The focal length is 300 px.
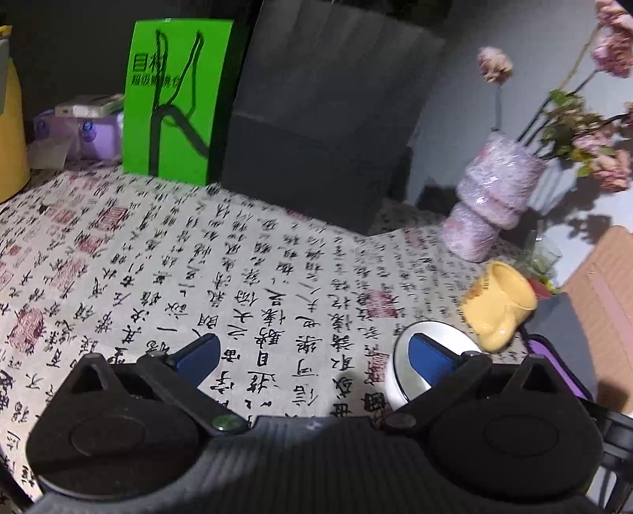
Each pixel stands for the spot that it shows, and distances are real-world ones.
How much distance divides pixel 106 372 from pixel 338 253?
37.5 cm

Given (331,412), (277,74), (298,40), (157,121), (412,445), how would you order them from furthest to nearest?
(157,121)
(277,74)
(298,40)
(331,412)
(412,445)

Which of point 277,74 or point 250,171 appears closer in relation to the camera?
point 277,74

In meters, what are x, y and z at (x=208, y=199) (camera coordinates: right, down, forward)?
(-0.166, -0.100, 0.431)

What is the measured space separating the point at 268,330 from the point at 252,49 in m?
0.38

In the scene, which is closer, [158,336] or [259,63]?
[158,336]

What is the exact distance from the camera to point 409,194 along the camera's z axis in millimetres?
1733

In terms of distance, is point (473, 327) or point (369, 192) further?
point (369, 192)

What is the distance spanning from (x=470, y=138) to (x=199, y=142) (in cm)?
123.4

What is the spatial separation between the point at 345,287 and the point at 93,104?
0.55 metres

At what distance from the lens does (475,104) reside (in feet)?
3.69

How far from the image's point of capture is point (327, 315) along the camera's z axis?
33.7cm

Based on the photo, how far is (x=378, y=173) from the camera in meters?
0.41

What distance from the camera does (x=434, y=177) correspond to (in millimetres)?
1464

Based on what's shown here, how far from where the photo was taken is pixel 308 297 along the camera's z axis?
0.35 meters

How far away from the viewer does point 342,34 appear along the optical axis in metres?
0.31

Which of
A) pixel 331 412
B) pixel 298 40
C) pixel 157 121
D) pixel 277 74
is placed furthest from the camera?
pixel 157 121

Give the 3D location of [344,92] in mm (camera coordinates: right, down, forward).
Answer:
(40, -234, 354)

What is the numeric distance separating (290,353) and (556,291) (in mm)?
655

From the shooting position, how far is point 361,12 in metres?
0.28

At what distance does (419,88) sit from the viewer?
12.86 inches

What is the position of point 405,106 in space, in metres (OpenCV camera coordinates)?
(0.122, -0.213, 0.347)

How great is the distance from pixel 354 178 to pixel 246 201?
0.18m
